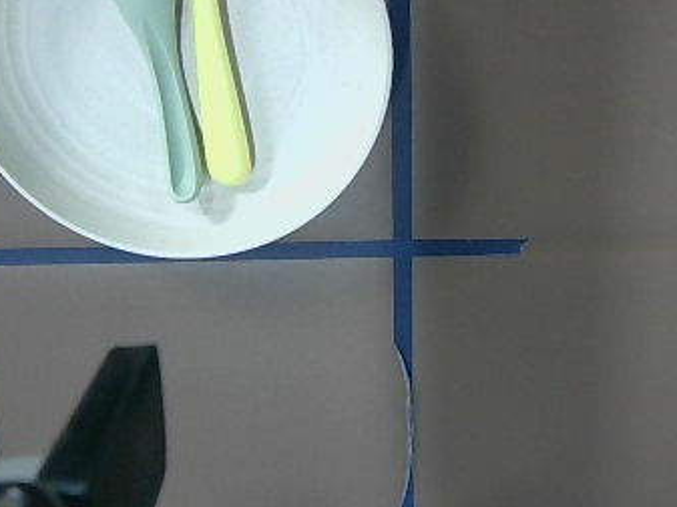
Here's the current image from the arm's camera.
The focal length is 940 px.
**Question:** For this image, determine the depth of the pale-yellow fork. Report lengths in inches.
**Answer:** Approximately 16.8 inches.

**Question:** does the gripper need to shift right to line up with the pale-yellow fork
**Answer:** nope

**Question:** up or down in the cam view to aim at the pale-yellow fork
**Answer:** Go up.

